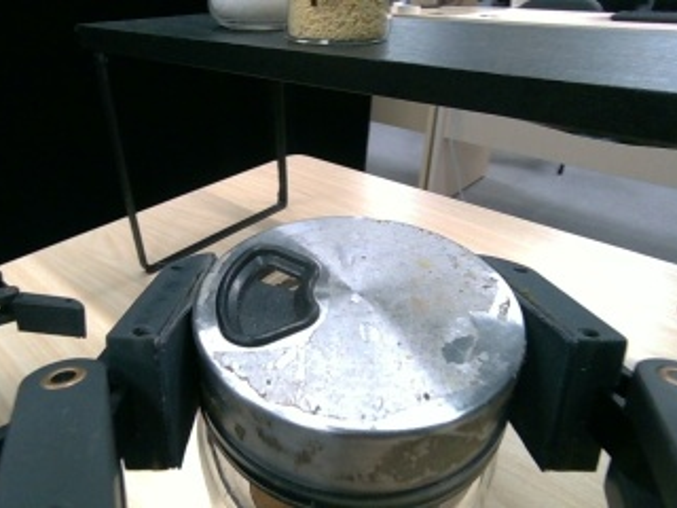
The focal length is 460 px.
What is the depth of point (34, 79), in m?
1.112
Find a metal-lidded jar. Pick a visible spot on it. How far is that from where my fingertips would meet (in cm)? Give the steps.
Where the fingertips would meet: at (338, 281), depth ≈ 11.2 cm
Metal-lidded jar: at (360, 322), depth ≈ 7.9 cm
Ahead = object depth - fingertip depth = 7.9 - 11.2 = -3.3 cm
Right of the fingertips ≈ 0.1 cm
Down from the fingertips ≈ 0.5 cm
Distance = √(ahead² + right² + down²) = √((-3.3)² + 0.1² + 0.5²) = 3.3 cm
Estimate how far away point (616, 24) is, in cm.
136.0
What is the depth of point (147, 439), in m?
0.076
